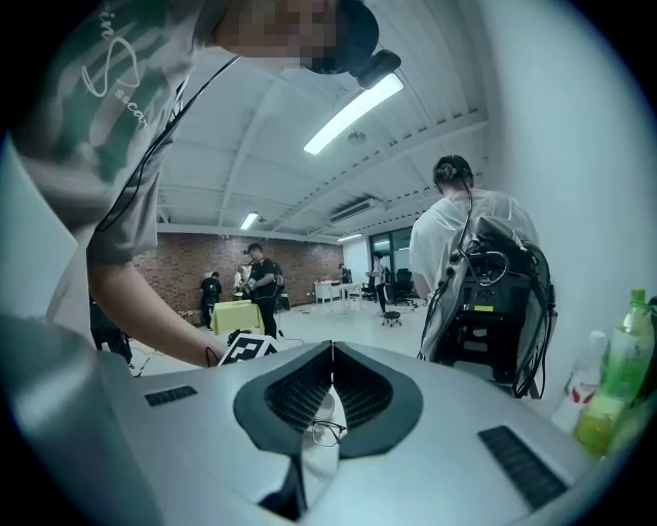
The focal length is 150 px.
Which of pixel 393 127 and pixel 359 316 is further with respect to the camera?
pixel 359 316

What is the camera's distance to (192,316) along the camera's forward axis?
112.61 inches

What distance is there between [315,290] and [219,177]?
4.060m

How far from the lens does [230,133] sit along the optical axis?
4.573 feet

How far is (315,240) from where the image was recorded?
16.534 ft

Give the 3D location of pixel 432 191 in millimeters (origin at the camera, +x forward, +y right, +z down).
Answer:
(3016, 2339, -1687)

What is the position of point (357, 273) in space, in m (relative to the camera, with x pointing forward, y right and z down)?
(4.851, 0.851, 0.276)

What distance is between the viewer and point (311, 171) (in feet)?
8.102

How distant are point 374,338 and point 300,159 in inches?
121.65

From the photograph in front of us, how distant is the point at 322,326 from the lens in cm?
314.8

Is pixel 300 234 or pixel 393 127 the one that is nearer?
pixel 393 127

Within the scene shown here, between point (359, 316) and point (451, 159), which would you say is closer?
point (451, 159)

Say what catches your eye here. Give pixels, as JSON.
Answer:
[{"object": "glasses", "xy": [329, 431]}]

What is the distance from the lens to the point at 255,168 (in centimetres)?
215.9

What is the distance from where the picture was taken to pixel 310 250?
5159mm

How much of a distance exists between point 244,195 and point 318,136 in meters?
2.298

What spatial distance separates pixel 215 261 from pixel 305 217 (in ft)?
9.302

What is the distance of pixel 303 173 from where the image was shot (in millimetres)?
2492
